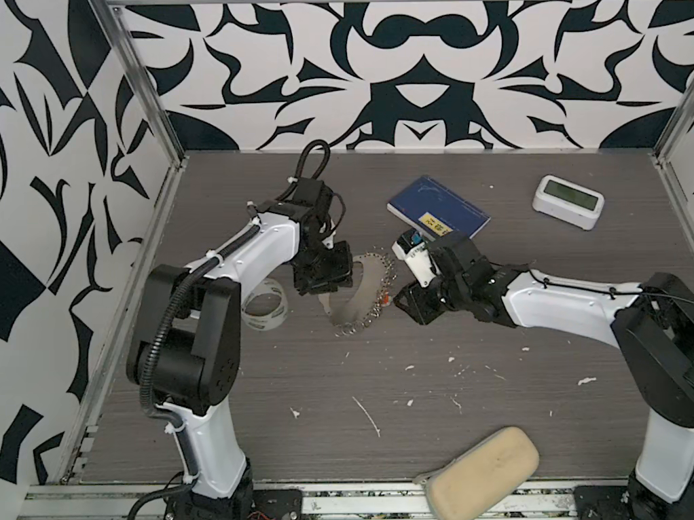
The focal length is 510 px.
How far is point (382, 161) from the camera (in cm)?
124.6
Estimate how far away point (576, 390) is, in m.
0.882
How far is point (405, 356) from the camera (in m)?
0.916
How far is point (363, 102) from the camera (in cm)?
116.4
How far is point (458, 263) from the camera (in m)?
0.733
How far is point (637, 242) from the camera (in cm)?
110.1
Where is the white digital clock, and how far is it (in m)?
(581, 206), 1.072 m
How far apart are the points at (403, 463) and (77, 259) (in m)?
0.657
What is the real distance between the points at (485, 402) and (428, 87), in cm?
65.3
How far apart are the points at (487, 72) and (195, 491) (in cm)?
91.4
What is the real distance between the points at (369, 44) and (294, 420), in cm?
72.4
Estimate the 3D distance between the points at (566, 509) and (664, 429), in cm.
29.1
